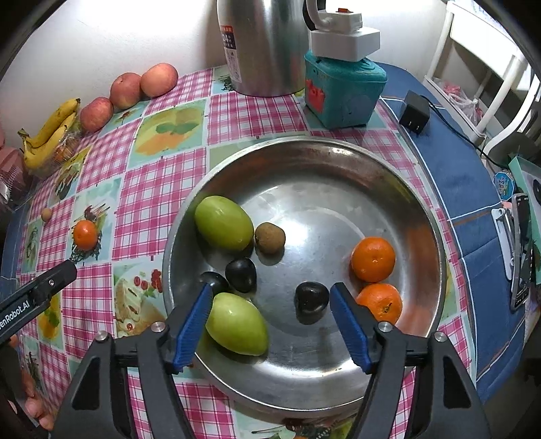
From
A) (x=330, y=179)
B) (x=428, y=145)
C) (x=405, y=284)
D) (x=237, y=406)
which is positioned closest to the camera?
(x=237, y=406)

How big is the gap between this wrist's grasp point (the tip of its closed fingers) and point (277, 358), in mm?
69

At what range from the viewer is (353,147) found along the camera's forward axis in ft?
0.565

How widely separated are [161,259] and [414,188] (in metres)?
0.249

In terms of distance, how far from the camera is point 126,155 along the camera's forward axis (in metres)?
0.235

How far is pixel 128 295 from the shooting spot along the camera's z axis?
0.558 ft

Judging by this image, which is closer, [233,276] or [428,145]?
[233,276]

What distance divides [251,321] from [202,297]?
50mm

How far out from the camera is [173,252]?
5.94 inches

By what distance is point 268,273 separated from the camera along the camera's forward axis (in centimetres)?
17.3

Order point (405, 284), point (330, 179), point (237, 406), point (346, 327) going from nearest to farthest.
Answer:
point (346, 327), point (237, 406), point (405, 284), point (330, 179)

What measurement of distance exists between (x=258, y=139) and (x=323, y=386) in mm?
254

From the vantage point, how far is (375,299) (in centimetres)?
13.0

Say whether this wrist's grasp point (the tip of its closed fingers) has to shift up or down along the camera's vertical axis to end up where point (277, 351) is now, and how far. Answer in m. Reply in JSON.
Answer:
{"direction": "down", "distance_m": 0.061}

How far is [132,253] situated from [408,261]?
0.276 meters

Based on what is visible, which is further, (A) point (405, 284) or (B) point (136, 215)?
(B) point (136, 215)

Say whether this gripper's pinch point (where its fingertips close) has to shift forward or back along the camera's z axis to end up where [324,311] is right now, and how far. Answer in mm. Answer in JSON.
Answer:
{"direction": "forward", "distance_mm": 29}

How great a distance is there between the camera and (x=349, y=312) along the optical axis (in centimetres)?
8.3

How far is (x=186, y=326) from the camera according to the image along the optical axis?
7.3cm

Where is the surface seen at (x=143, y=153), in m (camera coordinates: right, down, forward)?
(-0.173, -0.108, 0.232)

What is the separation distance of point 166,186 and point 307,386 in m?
0.241

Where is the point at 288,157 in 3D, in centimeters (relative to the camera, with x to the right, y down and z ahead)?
(1.8, -7.1, 18.8)

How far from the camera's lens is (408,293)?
5.87 inches

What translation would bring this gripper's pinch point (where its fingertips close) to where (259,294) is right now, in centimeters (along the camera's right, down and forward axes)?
(-1.0, 1.5, 3.7)

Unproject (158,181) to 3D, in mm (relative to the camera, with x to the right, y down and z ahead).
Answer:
(-131, -60, 214)

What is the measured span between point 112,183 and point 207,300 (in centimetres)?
24.6
